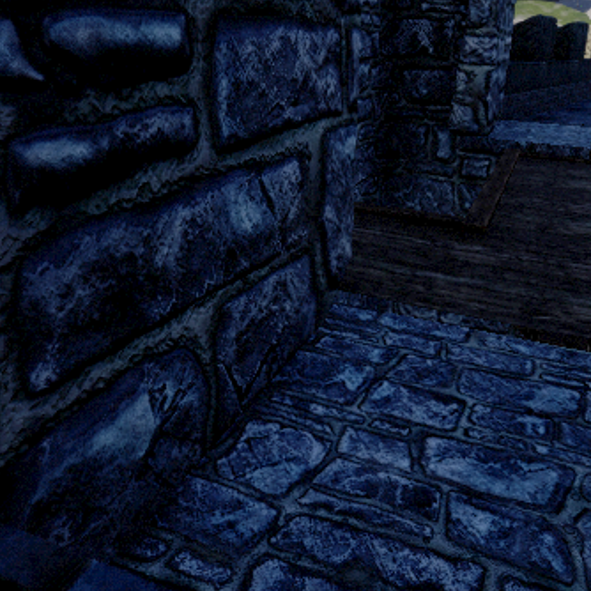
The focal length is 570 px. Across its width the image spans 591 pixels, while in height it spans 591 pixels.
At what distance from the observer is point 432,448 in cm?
203

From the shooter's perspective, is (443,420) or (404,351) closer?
(443,420)

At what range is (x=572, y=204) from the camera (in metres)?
4.73

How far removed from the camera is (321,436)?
211 centimetres

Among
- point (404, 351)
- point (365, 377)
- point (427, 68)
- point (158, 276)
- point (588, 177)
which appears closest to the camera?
point (158, 276)

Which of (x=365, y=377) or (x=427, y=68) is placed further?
(x=427, y=68)

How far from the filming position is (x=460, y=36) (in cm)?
751

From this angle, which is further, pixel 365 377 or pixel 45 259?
pixel 365 377

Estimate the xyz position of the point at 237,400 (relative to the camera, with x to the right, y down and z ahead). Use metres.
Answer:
(-0.20, 0.37, 2.17)

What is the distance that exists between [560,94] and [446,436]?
12408mm

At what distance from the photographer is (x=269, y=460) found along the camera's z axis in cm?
201

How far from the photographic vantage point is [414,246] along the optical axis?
377cm

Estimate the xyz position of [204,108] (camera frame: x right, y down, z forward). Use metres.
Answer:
(-0.25, -0.53, 1.59)

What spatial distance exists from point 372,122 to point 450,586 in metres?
7.27

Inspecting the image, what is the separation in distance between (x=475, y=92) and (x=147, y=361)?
285 inches

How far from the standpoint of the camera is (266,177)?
200 cm

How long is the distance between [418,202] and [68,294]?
804 cm

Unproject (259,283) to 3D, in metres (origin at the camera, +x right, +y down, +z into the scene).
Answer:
(-0.12, -0.05, 2.12)

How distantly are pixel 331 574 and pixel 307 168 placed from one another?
1.43 meters

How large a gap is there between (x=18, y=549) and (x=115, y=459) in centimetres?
42

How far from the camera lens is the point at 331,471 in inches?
76.8

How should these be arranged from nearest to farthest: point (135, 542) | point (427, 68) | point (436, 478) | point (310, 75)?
point (135, 542)
point (436, 478)
point (310, 75)
point (427, 68)

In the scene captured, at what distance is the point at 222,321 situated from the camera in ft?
6.33
